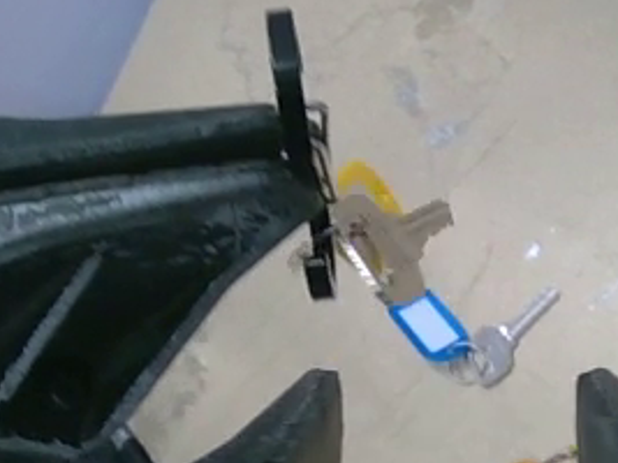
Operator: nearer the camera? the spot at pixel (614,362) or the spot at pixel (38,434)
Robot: the spot at pixel (38,434)
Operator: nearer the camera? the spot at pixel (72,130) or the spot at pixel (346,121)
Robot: the spot at pixel (72,130)
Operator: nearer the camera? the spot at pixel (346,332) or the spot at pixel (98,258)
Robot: the spot at pixel (98,258)
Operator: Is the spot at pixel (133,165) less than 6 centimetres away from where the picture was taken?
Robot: no
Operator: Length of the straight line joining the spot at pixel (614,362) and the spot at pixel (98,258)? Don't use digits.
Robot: twenty-four centimetres
